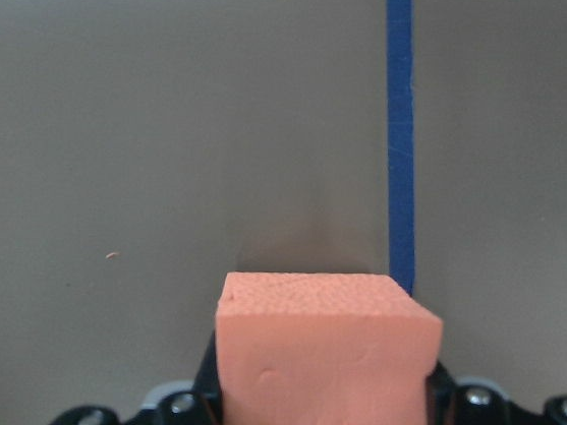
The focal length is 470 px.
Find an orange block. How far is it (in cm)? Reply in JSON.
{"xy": [320, 349], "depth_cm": 12.2}
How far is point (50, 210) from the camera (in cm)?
18.2
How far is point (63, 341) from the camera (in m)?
0.184
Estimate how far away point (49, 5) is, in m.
0.179
